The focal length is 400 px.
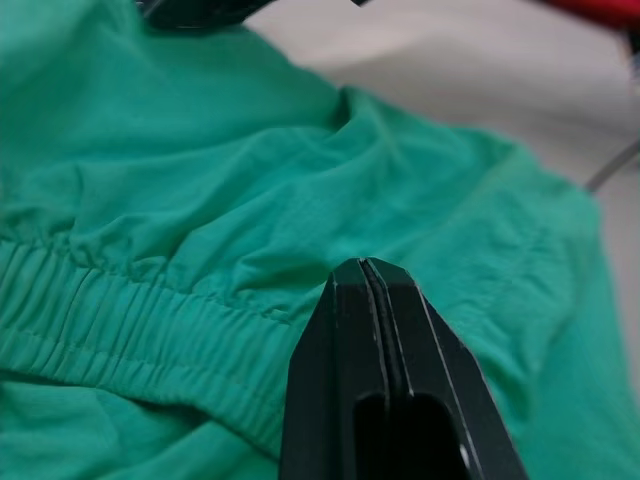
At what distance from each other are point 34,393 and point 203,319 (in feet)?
0.112

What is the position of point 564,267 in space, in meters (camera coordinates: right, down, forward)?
(0.069, 0.008, 0.109)

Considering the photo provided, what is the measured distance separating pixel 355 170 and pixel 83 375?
0.285 ft

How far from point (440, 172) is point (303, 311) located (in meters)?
0.073

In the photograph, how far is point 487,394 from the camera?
0.191 ft

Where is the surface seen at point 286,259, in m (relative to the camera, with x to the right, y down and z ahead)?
(-0.008, 0.005, 0.097)

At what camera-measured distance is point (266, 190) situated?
0.363 ft

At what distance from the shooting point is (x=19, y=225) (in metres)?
0.088

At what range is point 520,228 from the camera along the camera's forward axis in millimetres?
116

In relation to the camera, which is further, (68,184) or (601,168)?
(601,168)

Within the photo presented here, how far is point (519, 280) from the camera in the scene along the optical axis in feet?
0.339

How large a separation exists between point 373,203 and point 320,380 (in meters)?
0.068

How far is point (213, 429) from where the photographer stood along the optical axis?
0.251 feet

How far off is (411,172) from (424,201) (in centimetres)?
1.2

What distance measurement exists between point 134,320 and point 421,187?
92 mm

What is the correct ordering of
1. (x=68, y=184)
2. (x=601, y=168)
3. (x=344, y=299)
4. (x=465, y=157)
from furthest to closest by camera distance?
(x=601, y=168), (x=465, y=157), (x=68, y=184), (x=344, y=299)

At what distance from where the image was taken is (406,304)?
7.0 cm

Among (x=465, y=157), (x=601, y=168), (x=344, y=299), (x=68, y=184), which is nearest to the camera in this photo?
(x=344, y=299)

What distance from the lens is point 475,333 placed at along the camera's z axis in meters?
0.091

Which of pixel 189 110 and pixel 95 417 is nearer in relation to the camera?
pixel 95 417

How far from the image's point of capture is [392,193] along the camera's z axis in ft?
0.408

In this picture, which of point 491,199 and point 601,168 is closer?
point 491,199

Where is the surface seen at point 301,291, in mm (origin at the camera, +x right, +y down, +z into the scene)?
(-4, 13, 96)
